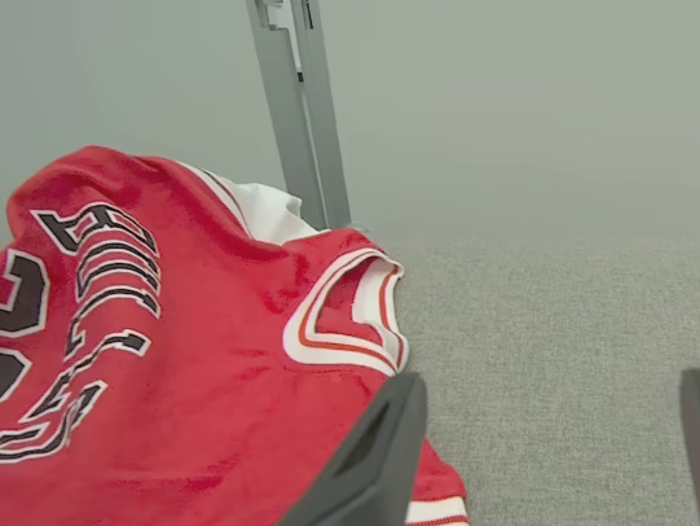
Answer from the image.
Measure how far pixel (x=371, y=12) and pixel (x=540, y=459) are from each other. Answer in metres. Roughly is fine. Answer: 0.62 metres.
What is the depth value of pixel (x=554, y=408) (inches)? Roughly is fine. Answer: 11 inches.
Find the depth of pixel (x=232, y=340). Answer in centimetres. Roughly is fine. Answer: 33 centimetres.
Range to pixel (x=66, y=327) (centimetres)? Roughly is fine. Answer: 35 centimetres.
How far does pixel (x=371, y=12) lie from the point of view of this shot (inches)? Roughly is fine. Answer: 30 inches.
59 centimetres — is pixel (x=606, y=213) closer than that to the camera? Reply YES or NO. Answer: NO.
